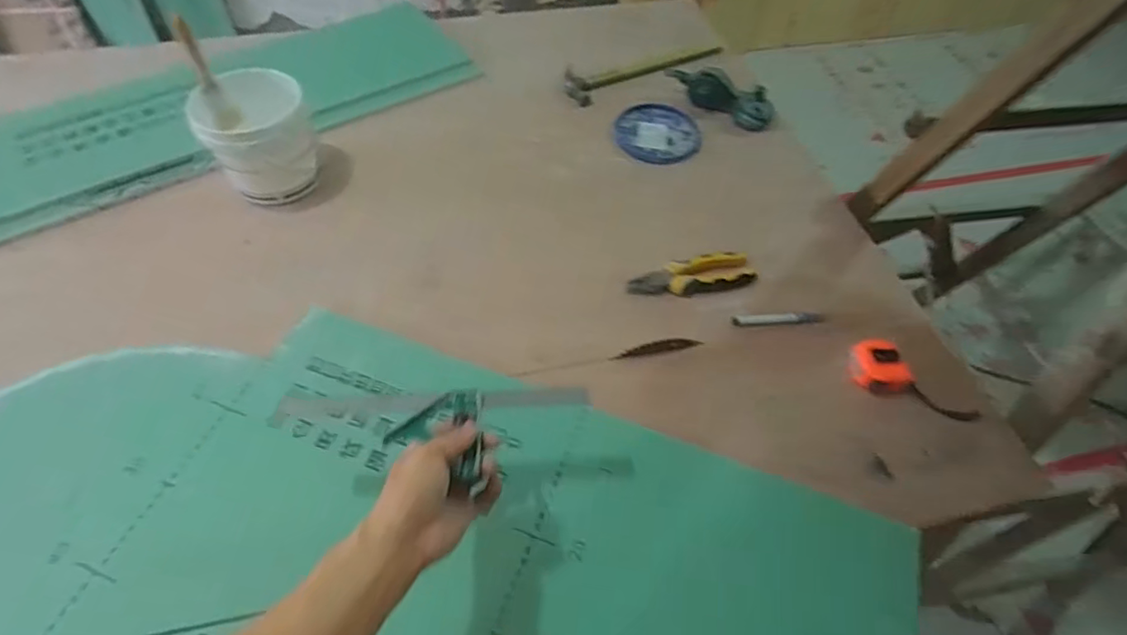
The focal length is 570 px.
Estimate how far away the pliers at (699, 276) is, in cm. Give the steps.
Opposite edges: (625, 288), (753, 269)
Real size parallel to the image plane ≈ 19.0 cm
Size in the image = √((753 - 625)² + (288 - 269)²) = 129 px
Distance = focal length × real size / size in the image = 570 × 19.0 / 129 = 84.0 cm
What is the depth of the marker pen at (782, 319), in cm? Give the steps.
Opposite edges: (731, 321), (822, 317)
Real size parallel to the image plane ≈ 12.9 cm
Size in the image = √((822 - 731)² + (321 - 317)²) = 91 px
Distance = focal length × real size / size in the image = 570 × 12.9 / 91 = 80.8 cm
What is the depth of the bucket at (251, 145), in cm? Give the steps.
Opposite edges: (253, 68), (253, 203)
Real size parallel to the image plane ≈ 21.0 cm
Size in the image = 203 - 68 = 135 px
Distance = focal length × real size / size in the image = 570 × 21.0 / 135 = 88.7 cm
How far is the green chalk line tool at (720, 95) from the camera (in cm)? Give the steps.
Opposite edges: (665, 71), (772, 121)
Real size parallel to the image plane ≈ 22.1 cm
Size in the image = √((772 - 665)² + (121 - 71)²) = 118 px
Distance = focal length × real size / size in the image = 570 × 22.1 / 118 = 106.8 cm
